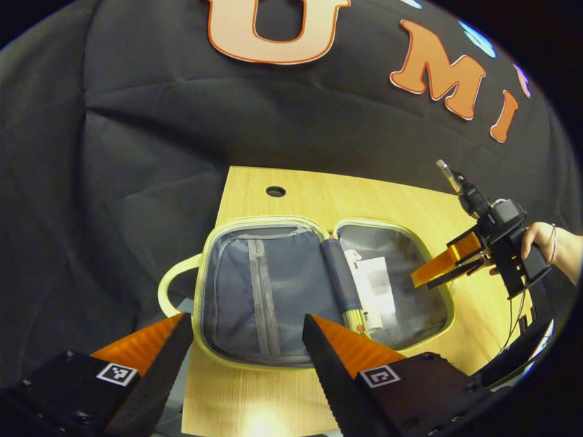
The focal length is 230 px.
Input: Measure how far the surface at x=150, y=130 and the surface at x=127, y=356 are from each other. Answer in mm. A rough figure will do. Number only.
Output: 623
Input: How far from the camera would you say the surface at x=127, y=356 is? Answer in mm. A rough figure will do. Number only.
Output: 64
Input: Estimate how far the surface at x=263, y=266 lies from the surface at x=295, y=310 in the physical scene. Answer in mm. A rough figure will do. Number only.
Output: 100
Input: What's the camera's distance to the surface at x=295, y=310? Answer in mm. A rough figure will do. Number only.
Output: 299
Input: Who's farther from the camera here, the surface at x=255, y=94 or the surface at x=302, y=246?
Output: surface at x=255, y=94
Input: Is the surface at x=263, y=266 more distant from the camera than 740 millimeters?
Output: No.
